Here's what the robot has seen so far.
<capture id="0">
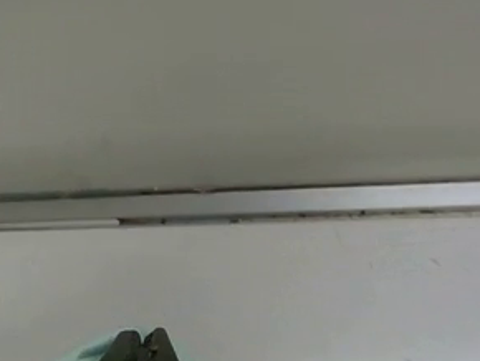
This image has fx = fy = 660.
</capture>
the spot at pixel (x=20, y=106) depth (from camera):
48cm
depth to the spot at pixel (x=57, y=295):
52cm
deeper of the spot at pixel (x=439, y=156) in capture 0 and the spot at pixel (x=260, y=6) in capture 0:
the spot at pixel (x=439, y=156) in capture 0
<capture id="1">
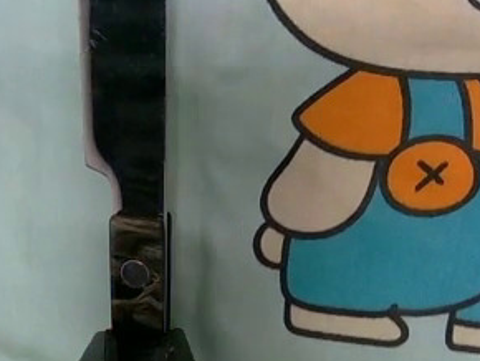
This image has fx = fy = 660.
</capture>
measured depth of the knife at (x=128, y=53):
14cm
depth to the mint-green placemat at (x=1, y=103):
15cm
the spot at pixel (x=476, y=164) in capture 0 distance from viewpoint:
53cm
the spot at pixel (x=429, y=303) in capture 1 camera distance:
14cm
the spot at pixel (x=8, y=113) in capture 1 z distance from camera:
15cm
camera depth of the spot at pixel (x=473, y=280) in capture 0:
49cm
